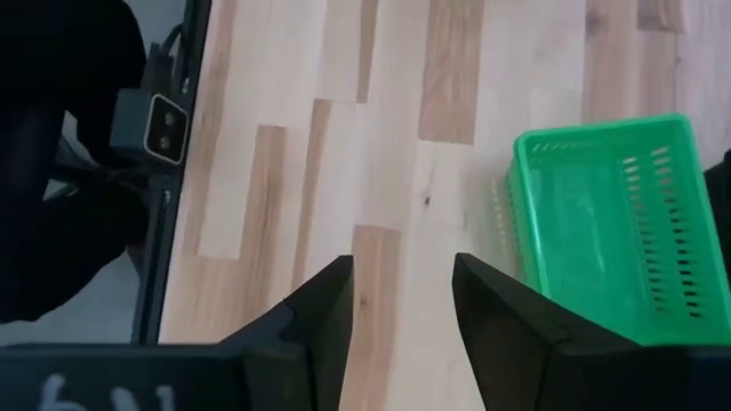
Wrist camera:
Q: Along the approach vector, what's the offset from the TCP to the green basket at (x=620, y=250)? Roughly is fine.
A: 16 centimeters forward.
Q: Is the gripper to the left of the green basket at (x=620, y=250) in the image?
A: Yes
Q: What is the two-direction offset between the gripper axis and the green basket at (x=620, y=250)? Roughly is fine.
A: 19 centimeters right / 8 centimeters down.
